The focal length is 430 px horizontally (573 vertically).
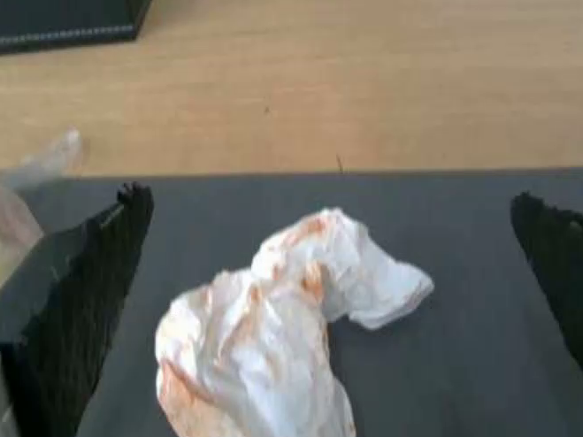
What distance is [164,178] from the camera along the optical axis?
0.703 ft

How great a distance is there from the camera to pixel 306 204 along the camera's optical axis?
0.651ft

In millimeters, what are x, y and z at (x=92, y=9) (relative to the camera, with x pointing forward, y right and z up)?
(340, -159, 126)

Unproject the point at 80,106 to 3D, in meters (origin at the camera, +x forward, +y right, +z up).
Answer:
(0.276, -0.136, 0.054)

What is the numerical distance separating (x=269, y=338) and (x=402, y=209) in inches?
3.76

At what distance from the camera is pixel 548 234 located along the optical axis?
0.104 m

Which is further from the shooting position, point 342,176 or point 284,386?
point 342,176

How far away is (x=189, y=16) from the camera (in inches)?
14.38

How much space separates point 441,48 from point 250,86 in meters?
0.142

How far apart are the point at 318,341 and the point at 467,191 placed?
112 millimetres

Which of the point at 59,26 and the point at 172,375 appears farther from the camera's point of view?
the point at 59,26

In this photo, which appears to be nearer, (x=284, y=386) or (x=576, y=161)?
(x=284, y=386)

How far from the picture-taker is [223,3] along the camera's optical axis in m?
0.379

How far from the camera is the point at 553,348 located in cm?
15.3

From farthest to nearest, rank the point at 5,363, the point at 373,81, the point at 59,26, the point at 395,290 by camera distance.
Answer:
the point at 59,26 → the point at 373,81 → the point at 395,290 → the point at 5,363

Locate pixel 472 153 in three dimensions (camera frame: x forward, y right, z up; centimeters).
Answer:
(22.9, 9.8, 2.6)

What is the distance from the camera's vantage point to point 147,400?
14.0 centimetres

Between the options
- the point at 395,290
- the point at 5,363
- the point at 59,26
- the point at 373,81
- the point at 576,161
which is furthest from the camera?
the point at 59,26

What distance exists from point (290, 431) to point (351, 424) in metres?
0.020

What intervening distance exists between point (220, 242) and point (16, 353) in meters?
0.114

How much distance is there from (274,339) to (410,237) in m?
0.084

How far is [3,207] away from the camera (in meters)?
0.158

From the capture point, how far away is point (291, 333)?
0.131 metres
